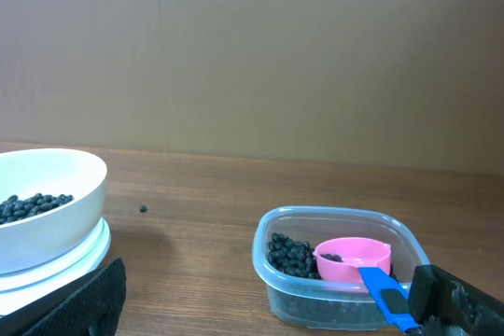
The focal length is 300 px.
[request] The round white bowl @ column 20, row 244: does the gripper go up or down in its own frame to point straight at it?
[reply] down
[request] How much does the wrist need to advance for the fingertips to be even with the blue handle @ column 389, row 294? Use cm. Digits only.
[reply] 8.6
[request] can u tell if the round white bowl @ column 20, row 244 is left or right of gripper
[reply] left
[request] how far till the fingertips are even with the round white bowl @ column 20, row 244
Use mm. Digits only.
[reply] 126
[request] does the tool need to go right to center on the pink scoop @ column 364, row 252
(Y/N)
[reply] Y
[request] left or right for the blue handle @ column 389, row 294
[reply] right
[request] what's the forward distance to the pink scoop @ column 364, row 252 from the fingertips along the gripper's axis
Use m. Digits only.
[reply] 0.188
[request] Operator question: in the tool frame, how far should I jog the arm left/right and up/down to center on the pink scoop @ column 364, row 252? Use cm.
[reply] 9.8 to the right, 14.8 down
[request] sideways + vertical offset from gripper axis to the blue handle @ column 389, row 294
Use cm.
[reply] 8.2 to the right, 10.0 down
